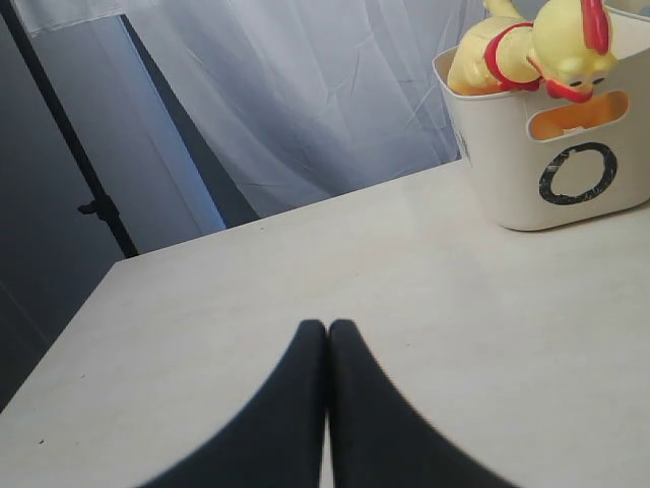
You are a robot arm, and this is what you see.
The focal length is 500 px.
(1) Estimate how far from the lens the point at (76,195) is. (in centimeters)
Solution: The depth is 104.7cm.
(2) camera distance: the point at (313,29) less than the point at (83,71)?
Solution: yep
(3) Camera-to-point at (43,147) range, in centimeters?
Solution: Approximately 100.8cm.
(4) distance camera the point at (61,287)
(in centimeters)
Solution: Close to 118.0cm.
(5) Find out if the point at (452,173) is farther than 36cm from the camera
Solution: yep
